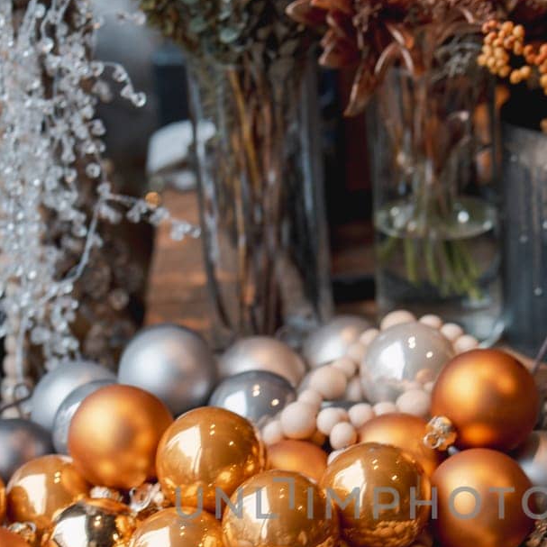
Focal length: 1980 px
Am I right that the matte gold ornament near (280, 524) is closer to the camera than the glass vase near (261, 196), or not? yes
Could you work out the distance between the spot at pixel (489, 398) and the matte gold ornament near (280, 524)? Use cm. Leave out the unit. 18.7
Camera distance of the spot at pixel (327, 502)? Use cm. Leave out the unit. 122.1
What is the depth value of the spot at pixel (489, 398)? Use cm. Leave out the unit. 129.6
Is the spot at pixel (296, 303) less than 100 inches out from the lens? yes
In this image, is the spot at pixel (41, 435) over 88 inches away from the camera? no
